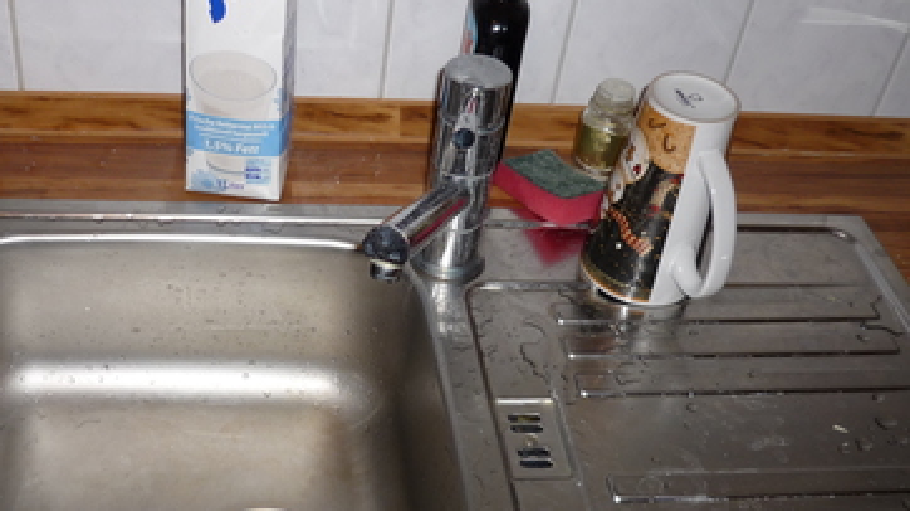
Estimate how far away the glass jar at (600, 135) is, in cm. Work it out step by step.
Edges: (619, 78), (594, 177)
Real size ≈ 8.7 cm
Apparent size = sqrt((619 - 594)^2 + (177 - 78)^2) = 102 px
Focal length ≈ 1080 px
Depth = focal length * real size / apparent size = 1080 * 8.7 / 102 = 92.1 cm
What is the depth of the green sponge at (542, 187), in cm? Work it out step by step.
Edges: (503, 159), (596, 216)
Real size ≈ 8.9 cm
Apparent size = sqrt((596 - 503)^2 + (216 - 159)^2) = 109 px
Depth = focal length * real size / apparent size = 1080 * 8.9 / 109 = 88.2 cm
